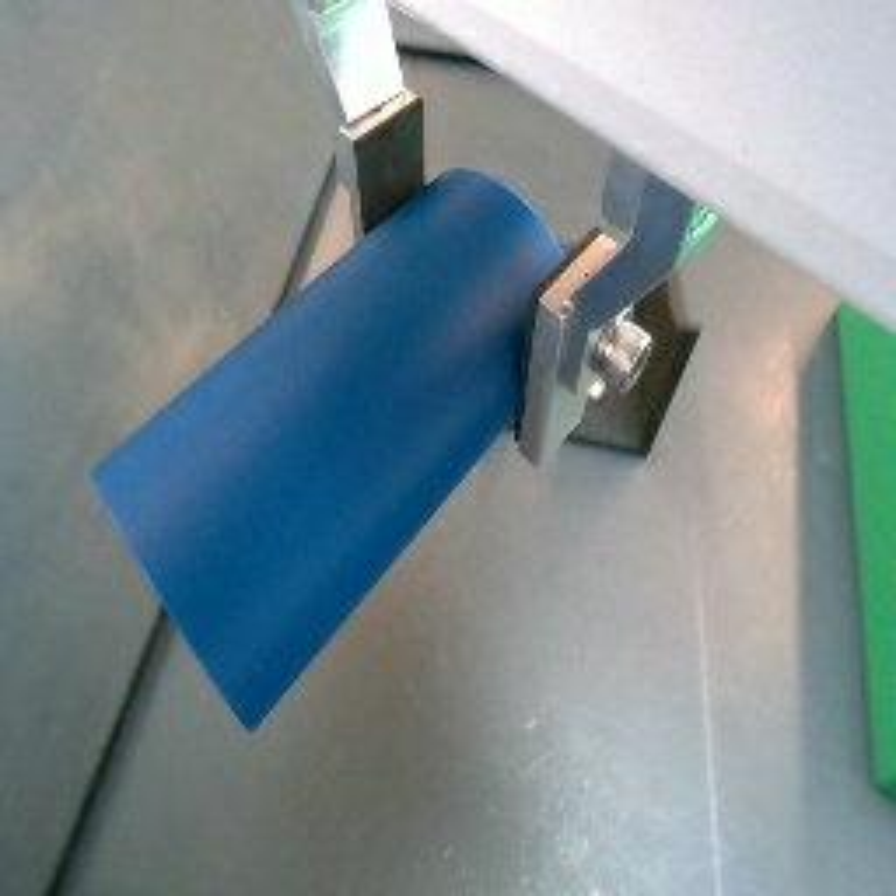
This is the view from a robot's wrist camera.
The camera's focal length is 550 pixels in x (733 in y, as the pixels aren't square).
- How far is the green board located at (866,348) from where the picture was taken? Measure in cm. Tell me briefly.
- Estimated at 30.5 centimetres.
